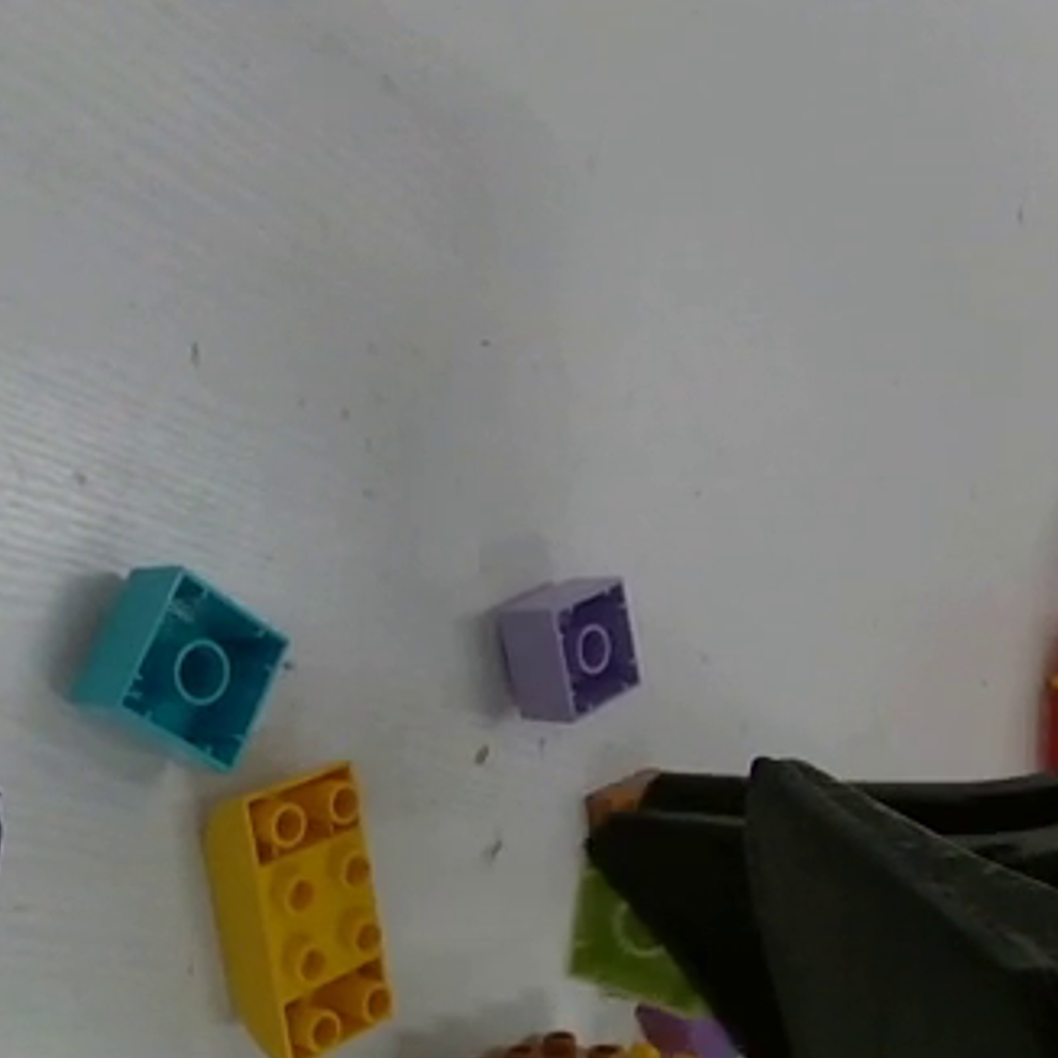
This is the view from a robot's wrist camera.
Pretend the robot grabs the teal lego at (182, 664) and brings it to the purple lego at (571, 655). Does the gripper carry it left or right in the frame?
right
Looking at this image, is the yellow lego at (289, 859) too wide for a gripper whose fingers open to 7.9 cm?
no
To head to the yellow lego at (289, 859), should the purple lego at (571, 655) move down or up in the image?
down
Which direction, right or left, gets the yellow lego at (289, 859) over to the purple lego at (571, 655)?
right
